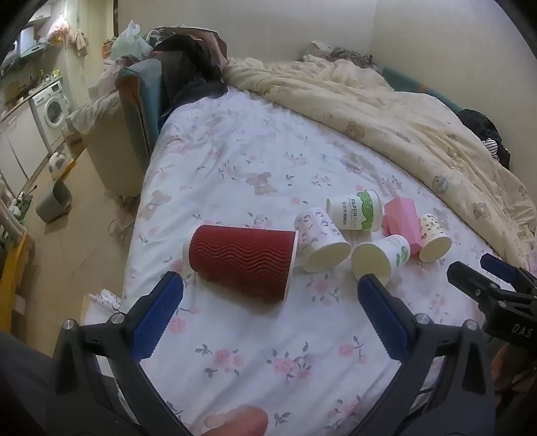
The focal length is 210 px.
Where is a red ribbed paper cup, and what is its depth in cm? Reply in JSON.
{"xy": [252, 262], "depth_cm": 20.7}
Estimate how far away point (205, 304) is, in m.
0.225
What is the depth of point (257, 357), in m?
0.190
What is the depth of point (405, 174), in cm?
45.5
